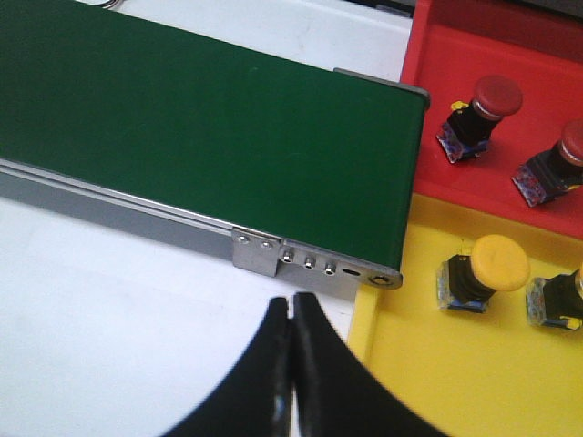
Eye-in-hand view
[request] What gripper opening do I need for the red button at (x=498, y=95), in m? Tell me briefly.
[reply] For the red button at (x=498, y=95), the width is 0.036 m.
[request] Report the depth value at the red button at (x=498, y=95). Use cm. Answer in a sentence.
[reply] From where the picture was taken, the red button at (x=498, y=95) is about 34.4 cm away.
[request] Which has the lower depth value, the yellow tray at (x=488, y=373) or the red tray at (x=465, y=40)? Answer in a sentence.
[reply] In the comparison between the yellow tray at (x=488, y=373) and the red tray at (x=465, y=40), the closer to the camera is the yellow tray.
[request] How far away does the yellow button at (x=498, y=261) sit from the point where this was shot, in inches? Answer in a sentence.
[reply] The yellow button at (x=498, y=261) is at a depth of 11.2 in.
